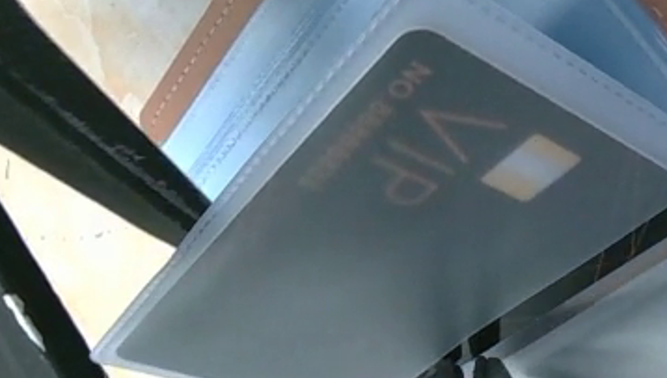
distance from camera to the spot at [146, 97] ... 18.6cm
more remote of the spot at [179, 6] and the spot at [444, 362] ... The spot at [179, 6]
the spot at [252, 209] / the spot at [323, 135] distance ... 1.7cm
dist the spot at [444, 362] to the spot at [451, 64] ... 6.9cm
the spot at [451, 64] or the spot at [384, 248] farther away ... The spot at [384, 248]
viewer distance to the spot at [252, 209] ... 10.8cm
